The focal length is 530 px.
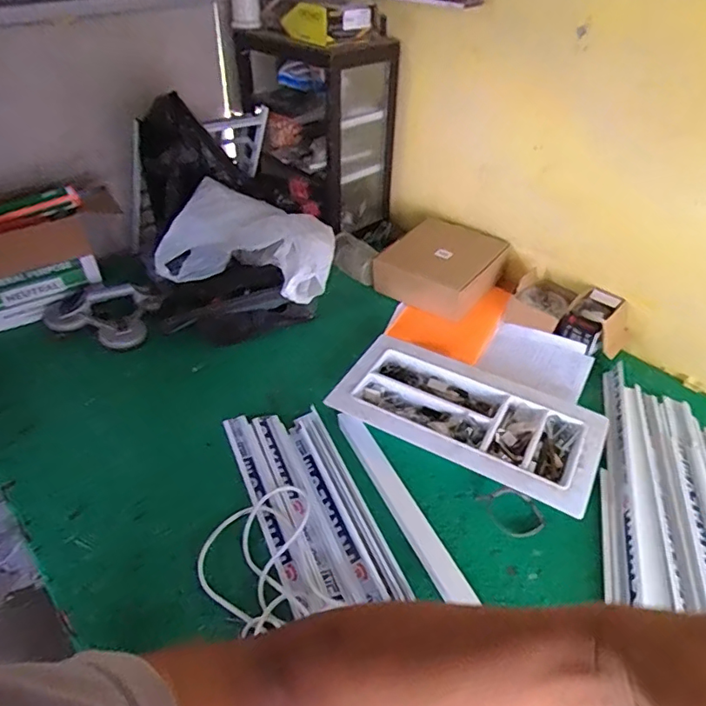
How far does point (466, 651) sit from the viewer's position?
28.6 centimetres

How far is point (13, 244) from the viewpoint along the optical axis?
3.499 ft

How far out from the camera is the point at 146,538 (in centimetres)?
85.2

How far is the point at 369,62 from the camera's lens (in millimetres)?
1245

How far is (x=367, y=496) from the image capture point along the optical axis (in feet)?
3.01

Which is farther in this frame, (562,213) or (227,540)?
(562,213)

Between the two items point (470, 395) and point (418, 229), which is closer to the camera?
point (470, 395)

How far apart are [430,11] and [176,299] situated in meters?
0.88

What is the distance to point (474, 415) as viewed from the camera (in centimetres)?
102.4

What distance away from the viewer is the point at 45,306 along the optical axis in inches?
45.49

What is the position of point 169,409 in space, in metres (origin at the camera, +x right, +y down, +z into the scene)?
(-0.364, 0.111, 1.044)

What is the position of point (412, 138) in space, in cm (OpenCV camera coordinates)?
(16.3, -58.8, 144.4)

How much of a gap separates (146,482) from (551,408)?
2.544 ft

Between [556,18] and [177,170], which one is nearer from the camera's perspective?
[556,18]

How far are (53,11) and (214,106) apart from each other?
852mm

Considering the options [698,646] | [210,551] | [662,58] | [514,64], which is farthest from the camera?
[514,64]

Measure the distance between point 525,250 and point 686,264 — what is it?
13.66 inches

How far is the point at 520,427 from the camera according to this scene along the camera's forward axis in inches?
39.76

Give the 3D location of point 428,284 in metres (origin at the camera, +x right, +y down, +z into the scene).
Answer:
(0.185, -0.168, 1.294)

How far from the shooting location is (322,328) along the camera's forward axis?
1203 mm

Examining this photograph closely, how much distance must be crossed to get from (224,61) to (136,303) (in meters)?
0.80

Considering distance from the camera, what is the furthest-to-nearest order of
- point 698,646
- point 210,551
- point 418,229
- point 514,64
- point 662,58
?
point 418,229 → point 514,64 → point 662,58 → point 210,551 → point 698,646

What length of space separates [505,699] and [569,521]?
0.66 m
